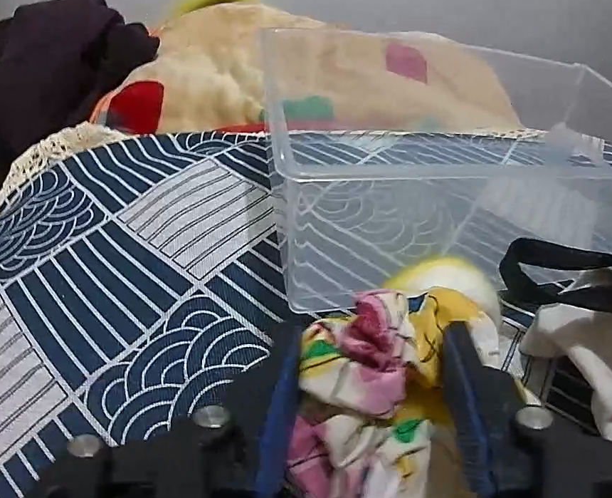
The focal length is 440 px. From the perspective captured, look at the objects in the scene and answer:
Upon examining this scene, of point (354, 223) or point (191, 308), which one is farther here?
point (191, 308)

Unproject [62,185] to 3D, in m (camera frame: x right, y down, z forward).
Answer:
(-0.152, -0.036, 0.239)

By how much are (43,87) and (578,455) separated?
63.7 centimetres

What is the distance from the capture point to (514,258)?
6.30 inches

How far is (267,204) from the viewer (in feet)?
0.78

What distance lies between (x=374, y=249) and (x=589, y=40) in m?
2.06

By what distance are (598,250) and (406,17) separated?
4.942 ft

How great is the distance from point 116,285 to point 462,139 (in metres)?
0.26

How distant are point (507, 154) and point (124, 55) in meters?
0.55

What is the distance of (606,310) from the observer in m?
0.13

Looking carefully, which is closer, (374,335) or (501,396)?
(501,396)

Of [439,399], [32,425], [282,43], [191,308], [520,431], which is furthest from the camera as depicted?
[282,43]

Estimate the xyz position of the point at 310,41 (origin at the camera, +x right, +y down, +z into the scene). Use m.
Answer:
(0.000, -0.126, 0.247)

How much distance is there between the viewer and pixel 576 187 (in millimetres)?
148

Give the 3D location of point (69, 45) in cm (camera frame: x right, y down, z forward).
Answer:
(-33.9, -26.8, 49.5)

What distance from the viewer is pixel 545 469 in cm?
5.8

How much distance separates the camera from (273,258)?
0.669 feet

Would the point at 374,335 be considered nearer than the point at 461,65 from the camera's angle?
Yes

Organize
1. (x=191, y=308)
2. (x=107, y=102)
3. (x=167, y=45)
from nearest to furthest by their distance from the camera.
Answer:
(x=191, y=308), (x=107, y=102), (x=167, y=45)

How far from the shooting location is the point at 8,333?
16.0 cm

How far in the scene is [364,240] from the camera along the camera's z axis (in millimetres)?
154

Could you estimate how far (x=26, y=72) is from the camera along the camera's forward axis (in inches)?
18.71

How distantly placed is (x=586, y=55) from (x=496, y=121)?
1.86 m
